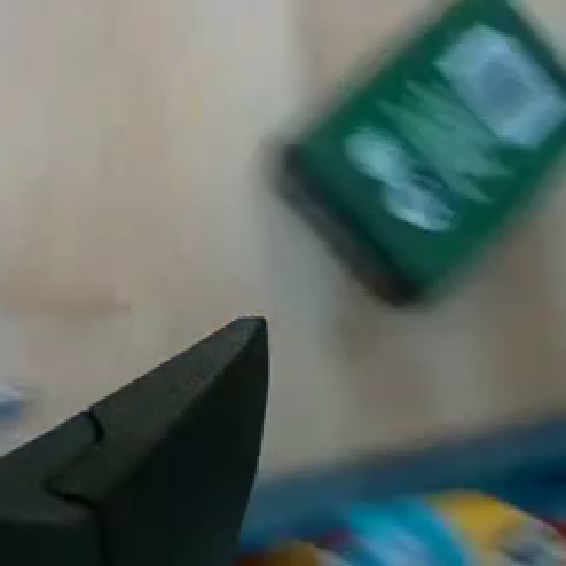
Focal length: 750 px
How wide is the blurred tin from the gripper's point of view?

around 5.6 cm

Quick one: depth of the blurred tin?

around 19.7 cm

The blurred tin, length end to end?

around 8.4 cm

